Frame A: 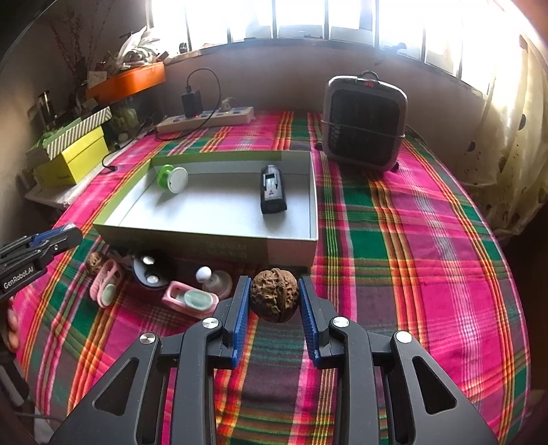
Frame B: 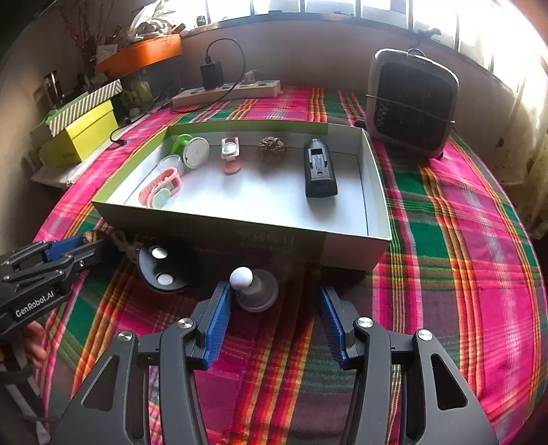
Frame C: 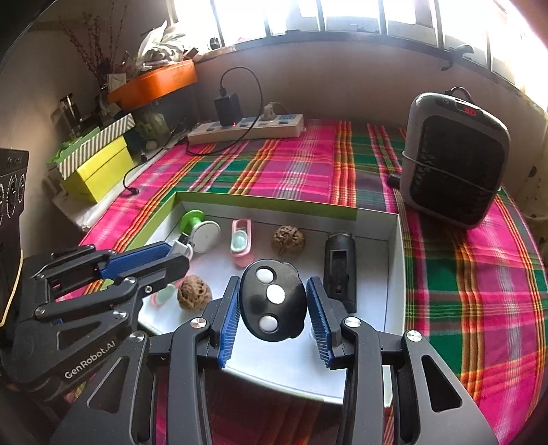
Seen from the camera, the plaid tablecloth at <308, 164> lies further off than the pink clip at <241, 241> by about 4.5 in.
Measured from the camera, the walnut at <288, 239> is 6.8 in away.
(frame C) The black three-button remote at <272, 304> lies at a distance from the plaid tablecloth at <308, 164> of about 9.3 in.
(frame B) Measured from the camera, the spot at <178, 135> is 9.3 in away.
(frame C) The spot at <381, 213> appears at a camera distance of 6.3 in.
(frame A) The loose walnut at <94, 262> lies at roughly 6.2 in from the camera.
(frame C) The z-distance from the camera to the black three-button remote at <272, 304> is 4.1 in.
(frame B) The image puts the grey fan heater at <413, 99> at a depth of 6.6 in.
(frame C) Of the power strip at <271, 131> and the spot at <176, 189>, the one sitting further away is the power strip at <271, 131>.
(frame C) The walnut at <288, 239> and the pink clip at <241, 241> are 1.6 in apart.
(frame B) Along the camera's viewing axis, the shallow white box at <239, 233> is 4.9 in out.
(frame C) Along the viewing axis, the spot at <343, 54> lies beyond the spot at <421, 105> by 7.5 in.
